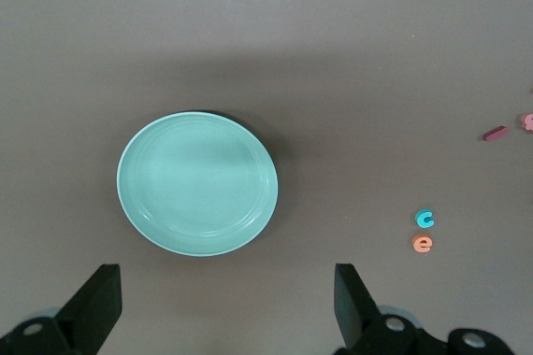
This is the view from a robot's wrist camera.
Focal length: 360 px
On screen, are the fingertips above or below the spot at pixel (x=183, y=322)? The fingertips appear above the spot at pixel (x=183, y=322) in the 2D image.
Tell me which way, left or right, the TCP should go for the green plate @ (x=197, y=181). I'm going with left.
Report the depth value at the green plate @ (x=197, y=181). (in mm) Close to 467 mm.
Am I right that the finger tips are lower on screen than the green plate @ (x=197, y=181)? Yes.
